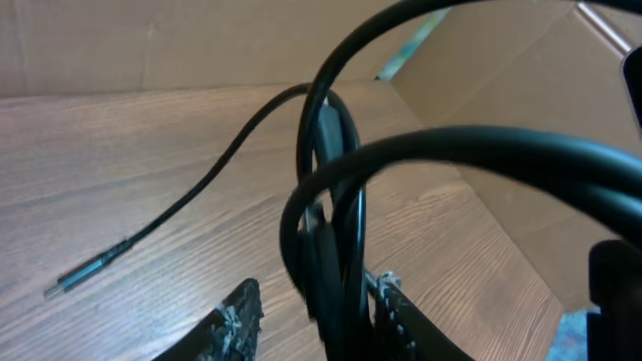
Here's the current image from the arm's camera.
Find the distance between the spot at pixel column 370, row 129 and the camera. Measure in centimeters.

83.5 cm

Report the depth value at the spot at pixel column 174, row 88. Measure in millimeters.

589 mm

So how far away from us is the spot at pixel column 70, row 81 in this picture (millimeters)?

470 mm

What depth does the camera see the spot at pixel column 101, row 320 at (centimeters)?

35.7 cm

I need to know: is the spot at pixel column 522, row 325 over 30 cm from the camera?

yes

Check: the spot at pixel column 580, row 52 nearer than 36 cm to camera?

no

